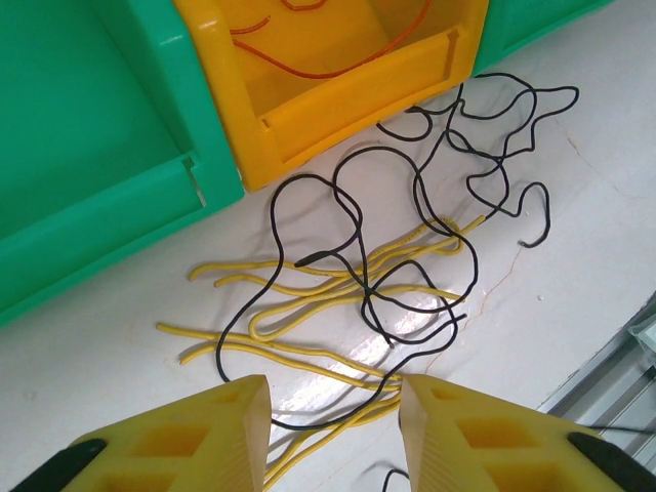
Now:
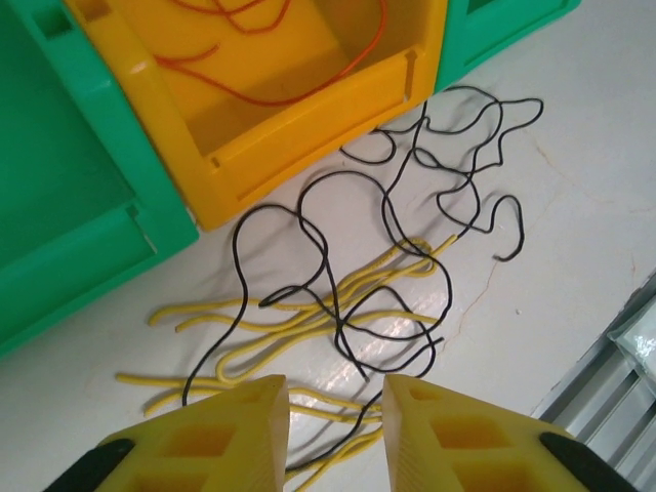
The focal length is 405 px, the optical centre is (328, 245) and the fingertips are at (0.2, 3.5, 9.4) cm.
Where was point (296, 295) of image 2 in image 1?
[328, 262]
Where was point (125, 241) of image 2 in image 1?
[178, 192]
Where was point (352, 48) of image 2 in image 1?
[393, 29]
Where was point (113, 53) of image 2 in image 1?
[189, 7]
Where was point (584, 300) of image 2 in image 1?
[607, 293]
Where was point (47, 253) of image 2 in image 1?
[111, 195]
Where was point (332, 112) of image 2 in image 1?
[376, 83]
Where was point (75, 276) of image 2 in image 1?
[132, 220]
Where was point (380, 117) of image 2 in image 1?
[420, 94]
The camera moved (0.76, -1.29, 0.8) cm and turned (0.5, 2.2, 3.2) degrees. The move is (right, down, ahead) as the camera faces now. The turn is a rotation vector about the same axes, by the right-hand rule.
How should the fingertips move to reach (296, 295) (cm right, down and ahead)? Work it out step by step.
Same point in image 1: (328, 262)
Lens distortion: small
Without the rotation = (328, 262) rotated by (-0.5, -2.2, -3.2) degrees = (313, 266)
Disparity in y = 266 - 295 = -29 px
Pixels from centre = 266 - 245 = 21 px
Depth = (focal length * move down - pixels from centre * move ahead) / disparity = (405 * (-1.29) - 21 * 0.8) / (-29) = (-522.45 - 16.8) / (-29) = -539.25 / (-29) = 18.6 cm
Right of the camera = (x - centre x) * depth / focal length = (296 - 328) * 18.6 / 405 = -1.5 cm
Down from the camera = (y - centre y) * depth / focal length = (295 - 245) * 18.6 / 405 = 2.3 cm
From the fingertips = (right, down, depth) - fingertips = (-1.5, 2.3, 18.6) - (0.2, 3.5, 9.4) = (-1.7, -1.2, 9.2) cm
Between the fingers? no
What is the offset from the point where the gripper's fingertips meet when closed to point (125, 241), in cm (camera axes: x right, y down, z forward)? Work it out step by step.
Same point in image 1: (178, 192)
Lens distortion: small
Without the rotation = (178, 192) rotated by (-0.5, -2.2, -3.2) degrees = (158, 204)
Disparity in y = 204 - 241 = -37 px
Pixels from centre = 204 - 245 = -41 px
Depth = (focal length * move down - pixels from centre * move ahead) / disparity = (405 * (-1.29) - (-41) * 0.8) / (-37) = (-522.45 - (-32.8)) / (-37) = -489.65 / (-37) = 13.2 cm
Right of the camera = (x - centre x) * depth / focal length = (125 - 328) * 13.2 / 405 = -6.6 cm
Down from the camera = (y - centre y) * depth / focal length = (241 - 245) * 13.2 / 405 = -0.1 cm
From the fingertips = (right, down, depth) - fingertips = (-6.6, -0.1, 13.2) - (0.2, 3.5, 9.4) = (-6.8, -3.6, 3.8) cm
Between the fingers? no
